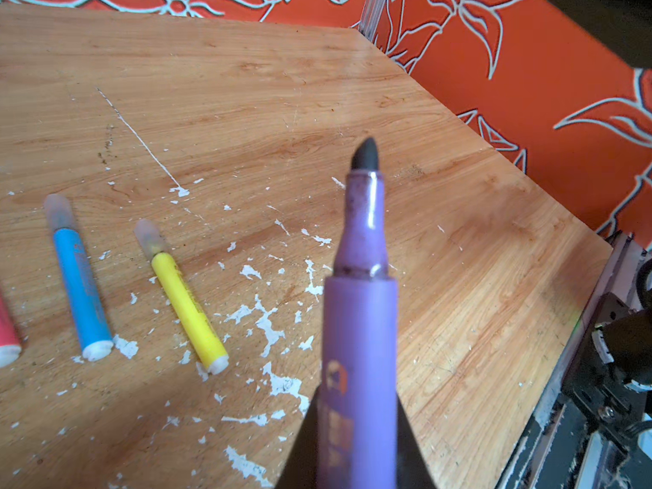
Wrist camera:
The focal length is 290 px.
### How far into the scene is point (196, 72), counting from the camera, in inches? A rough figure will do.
16 inches

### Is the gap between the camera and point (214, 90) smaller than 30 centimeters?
No

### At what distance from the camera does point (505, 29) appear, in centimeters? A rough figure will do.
53 centimeters

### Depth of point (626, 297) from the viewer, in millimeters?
381 millimeters

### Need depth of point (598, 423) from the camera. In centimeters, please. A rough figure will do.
26 centimeters

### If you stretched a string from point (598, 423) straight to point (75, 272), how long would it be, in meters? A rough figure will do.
0.46 meters

